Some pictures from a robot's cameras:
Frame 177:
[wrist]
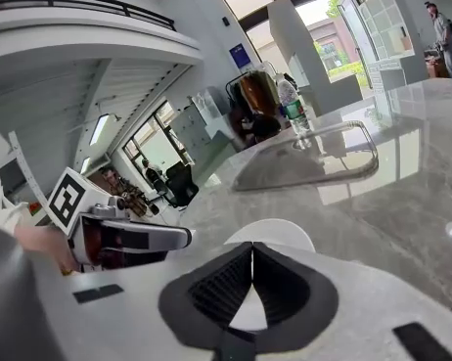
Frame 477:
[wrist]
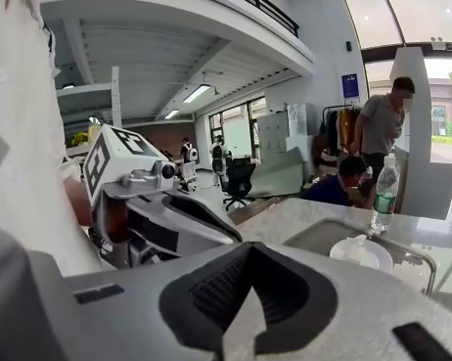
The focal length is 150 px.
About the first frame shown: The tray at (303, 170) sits 0.30 metres from the camera.
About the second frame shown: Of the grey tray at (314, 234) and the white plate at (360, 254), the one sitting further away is the grey tray.
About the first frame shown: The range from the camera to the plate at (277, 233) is 0.20 metres.
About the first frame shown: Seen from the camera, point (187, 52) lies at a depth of 2.32 metres.
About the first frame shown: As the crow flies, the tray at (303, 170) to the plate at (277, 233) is 0.17 metres.
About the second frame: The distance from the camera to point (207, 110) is 5.30 metres.
